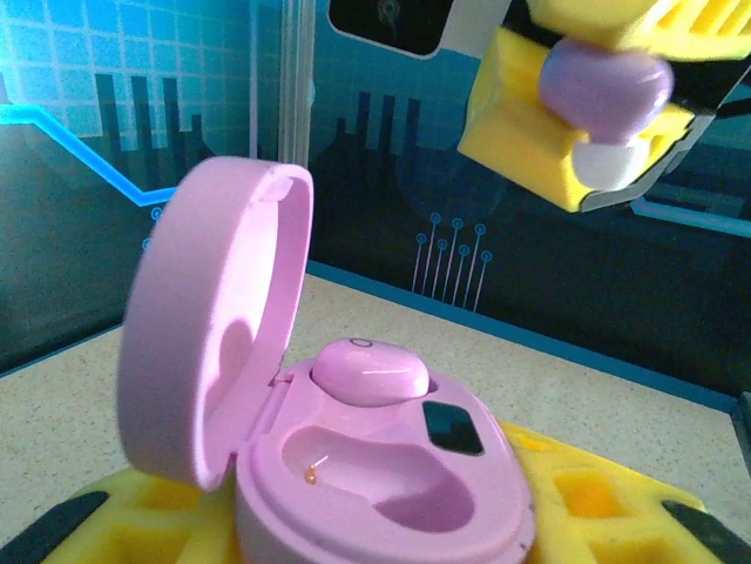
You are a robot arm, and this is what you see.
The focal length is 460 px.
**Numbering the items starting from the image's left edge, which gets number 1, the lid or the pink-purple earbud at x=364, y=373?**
The lid.

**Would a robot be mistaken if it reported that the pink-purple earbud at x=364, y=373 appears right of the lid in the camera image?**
No.

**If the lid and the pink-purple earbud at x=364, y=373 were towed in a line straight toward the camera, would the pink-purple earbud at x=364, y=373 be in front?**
No.

